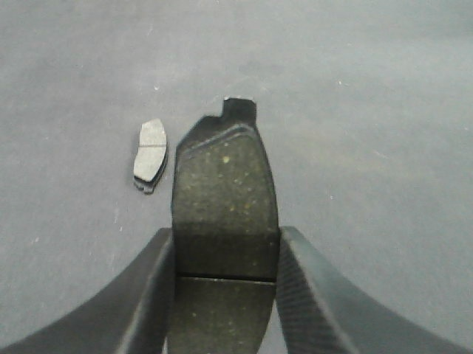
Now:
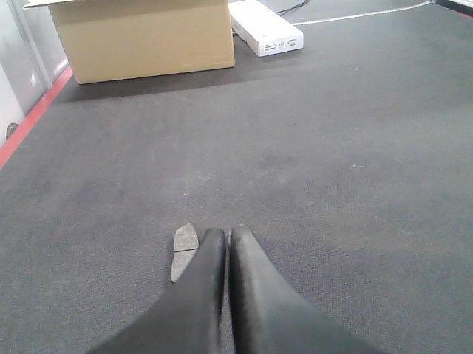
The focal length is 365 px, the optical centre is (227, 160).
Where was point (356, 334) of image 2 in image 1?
[316, 244]
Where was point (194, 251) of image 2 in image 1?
[161, 147]
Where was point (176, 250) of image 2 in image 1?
[141, 144]
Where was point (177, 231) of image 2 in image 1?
[144, 125]
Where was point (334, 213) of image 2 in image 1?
[312, 128]
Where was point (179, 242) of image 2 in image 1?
[145, 137]
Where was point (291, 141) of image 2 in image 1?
[277, 48]
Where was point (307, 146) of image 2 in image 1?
[294, 56]
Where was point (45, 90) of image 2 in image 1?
out of view
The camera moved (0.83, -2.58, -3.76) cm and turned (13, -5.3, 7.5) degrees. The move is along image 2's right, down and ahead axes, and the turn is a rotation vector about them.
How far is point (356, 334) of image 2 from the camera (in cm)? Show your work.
Match in image 1: (316, 244)
Lens distortion: small
With the camera's turn undone = (316, 244) rotated by (-13, 5.3, -7.5) degrees = (379, 325)
Parallax in x = 379 - 356 = 23 px
Pixels from centre = 379 - 227 = 152 px
Depth = (focal length × move right - pixels from centre × move ahead) / parallax = (365 × 0.83 - 152 × (-3.76)) / 23 = (302.95 - (-571.52)) / 23 = 874.47 / 23 = 38.0 cm
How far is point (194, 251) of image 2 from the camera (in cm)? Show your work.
Match in image 1: (161, 147)
Lens distortion: small
With the camera's turn undone = (161, 147) rotated by (-13, 5.3, -7.5) degrees = (199, 237)
Parallax in y = 237 - 251 = -14 px
Pixels from centre = 237 - 160 = 77 px
Depth = (focal length × move down - pixels from centre × move ahead) / parallax = (365 × (-2.58) - 77 × (-3.76)) / (-14) = (-941.7 - (-289.52)) / (-14) = -652.18 / (-14) = 46.6 cm
